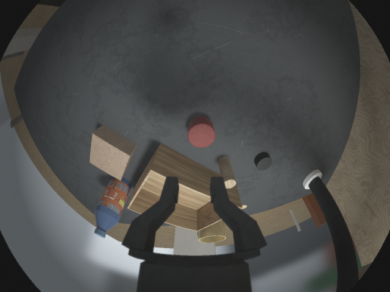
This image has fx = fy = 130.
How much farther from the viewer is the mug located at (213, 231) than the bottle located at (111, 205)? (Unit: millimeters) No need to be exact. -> 85 mm, approximately.
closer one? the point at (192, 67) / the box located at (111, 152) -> Looks like the point at (192, 67).
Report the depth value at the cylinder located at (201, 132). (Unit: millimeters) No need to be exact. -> 218 mm.
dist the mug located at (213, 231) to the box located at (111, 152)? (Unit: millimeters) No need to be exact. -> Around 352 mm, point to point.
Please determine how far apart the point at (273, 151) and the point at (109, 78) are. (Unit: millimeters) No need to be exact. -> approx 393 mm
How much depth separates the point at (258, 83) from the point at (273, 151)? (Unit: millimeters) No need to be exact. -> 84 mm farther.
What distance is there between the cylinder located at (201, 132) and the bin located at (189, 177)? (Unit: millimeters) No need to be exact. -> Approximately 91 mm.
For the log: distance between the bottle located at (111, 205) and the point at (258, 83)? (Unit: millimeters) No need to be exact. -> I get 414 mm.
